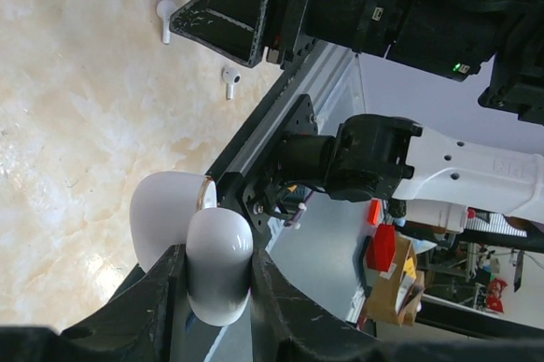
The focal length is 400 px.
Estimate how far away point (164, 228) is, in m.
0.15
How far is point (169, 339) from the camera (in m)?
0.10
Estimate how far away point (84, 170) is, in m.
0.28
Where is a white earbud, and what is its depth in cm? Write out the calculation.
Position in the image: (230, 76)
Edge pixels: (231, 67), (231, 99)
Apparent span = 99 - 67 = 32 px
Physical span ~ 3.1 cm
Distance = focal length * physical span / apparent span = 400 * 3.1 / 32 = 38.8 cm
